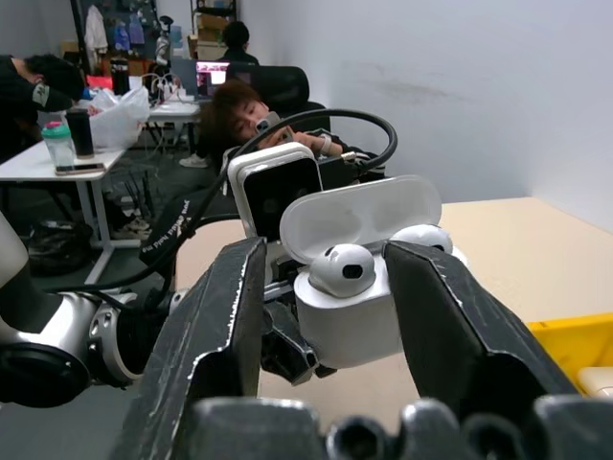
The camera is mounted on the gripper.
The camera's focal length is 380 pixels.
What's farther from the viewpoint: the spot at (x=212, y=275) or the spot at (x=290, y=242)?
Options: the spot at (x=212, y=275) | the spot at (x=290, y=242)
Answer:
the spot at (x=290, y=242)
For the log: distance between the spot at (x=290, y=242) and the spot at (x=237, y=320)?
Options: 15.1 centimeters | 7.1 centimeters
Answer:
7.1 centimeters
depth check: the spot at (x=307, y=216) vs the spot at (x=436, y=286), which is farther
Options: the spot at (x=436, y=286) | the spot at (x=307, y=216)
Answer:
the spot at (x=307, y=216)
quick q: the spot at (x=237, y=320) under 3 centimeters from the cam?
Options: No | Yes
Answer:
No
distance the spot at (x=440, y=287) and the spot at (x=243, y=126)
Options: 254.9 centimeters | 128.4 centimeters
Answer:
128.4 centimeters
